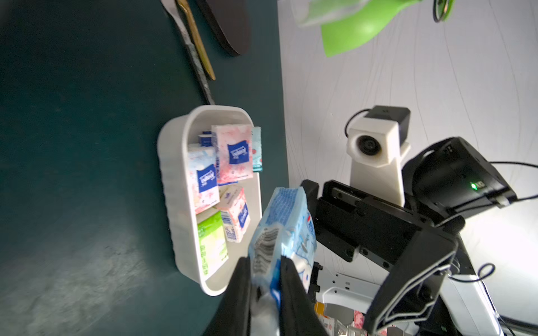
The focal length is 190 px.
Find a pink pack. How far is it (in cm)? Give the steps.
Pixel: (232, 137)
Opposite edges: (216, 154), (252, 153)
Size in the image = √((252 - 216)² + (154 - 153)²) = 36 px
Physical size ≈ 4.9 cm
Depth = focal length × physical size / size in the image = 190 × 4.9 / 36 = 25.9 cm
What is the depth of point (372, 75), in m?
0.56
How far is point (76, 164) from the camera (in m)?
0.17
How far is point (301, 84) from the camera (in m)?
0.63
